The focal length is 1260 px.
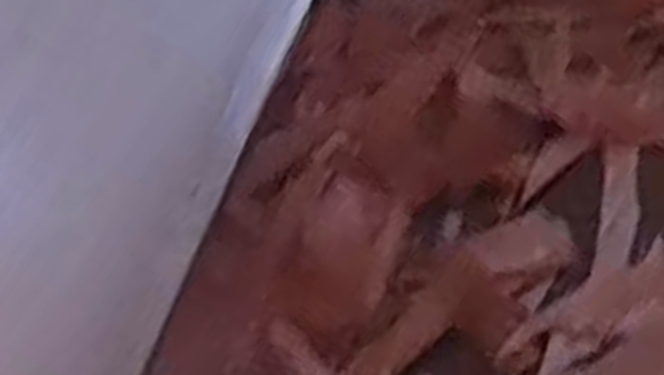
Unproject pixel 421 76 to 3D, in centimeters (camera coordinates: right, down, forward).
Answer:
(12.3, -15.2, 174.9)

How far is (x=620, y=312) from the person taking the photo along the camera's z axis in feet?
5.165

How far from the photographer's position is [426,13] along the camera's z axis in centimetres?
181.3

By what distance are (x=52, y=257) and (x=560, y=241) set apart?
0.931m

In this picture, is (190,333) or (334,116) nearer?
(190,333)

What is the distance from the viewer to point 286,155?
165.6 cm

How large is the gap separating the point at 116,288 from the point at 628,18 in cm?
120.2

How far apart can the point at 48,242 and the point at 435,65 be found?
3.240 ft

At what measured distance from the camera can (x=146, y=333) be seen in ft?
2.682

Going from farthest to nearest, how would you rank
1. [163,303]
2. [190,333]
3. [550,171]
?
[550,171]
[190,333]
[163,303]

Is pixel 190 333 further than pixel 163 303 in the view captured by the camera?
Yes

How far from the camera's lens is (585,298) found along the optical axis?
1593 mm

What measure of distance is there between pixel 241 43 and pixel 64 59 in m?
0.126

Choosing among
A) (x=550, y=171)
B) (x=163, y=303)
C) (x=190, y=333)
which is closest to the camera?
(x=163, y=303)

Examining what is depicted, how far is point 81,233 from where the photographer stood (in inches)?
33.62

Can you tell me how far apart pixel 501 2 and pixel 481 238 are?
392 millimetres

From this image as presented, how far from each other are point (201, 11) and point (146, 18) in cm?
4.0

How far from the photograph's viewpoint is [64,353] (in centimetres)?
80.6

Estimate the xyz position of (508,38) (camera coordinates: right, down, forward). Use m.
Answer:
(0.251, -0.212, 1.807)

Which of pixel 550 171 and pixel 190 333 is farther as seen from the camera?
pixel 550 171

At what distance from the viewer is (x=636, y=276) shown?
5.265ft

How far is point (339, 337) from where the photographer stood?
158.5 cm

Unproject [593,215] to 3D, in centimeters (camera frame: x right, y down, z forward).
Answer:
(34.6, 3.7, 165.6)
